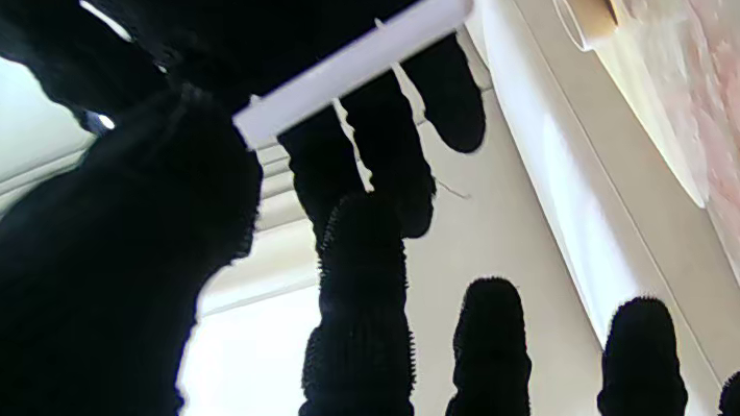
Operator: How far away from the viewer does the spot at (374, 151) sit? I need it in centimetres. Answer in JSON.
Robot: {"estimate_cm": 19.8}
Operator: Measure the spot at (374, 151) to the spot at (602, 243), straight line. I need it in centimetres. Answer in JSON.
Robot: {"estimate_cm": 40.0}
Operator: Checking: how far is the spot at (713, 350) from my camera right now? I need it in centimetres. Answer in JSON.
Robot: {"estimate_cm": 45.2}
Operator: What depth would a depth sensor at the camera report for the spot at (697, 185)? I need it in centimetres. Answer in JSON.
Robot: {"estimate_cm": 50.5}
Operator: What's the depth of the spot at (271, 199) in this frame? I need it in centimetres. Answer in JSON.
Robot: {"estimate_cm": 69.6}
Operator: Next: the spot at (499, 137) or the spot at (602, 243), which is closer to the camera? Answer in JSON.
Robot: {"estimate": "spot at (602, 243)"}
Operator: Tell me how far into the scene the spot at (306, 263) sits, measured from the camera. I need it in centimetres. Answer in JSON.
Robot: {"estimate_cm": 64.0}
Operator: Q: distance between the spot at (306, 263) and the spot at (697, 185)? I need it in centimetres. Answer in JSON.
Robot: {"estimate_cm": 41.0}
